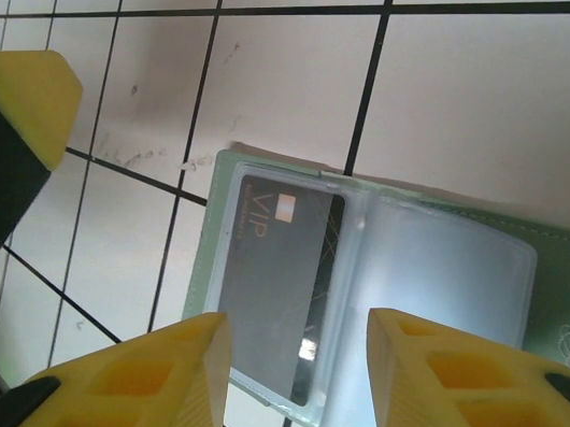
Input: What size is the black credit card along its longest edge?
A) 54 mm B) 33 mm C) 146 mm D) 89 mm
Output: D) 89 mm
